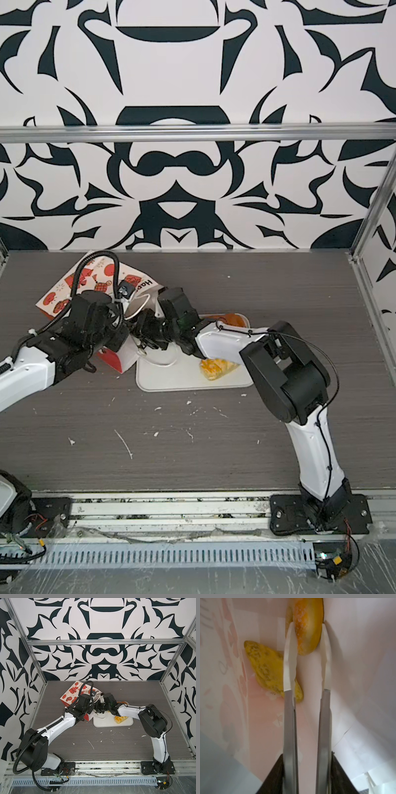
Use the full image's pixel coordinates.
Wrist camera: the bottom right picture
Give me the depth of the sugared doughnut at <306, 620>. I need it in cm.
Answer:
Depth: 12.6 centimetres.
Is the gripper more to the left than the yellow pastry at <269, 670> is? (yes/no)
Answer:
no
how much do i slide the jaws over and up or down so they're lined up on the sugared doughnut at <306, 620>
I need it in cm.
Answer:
You'd go 0.1 centimetres to the right and 10.1 centimetres up.
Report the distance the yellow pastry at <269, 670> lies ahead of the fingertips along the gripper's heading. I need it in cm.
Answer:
Close to 14.0 centimetres.
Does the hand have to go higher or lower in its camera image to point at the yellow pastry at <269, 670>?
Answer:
Go up.
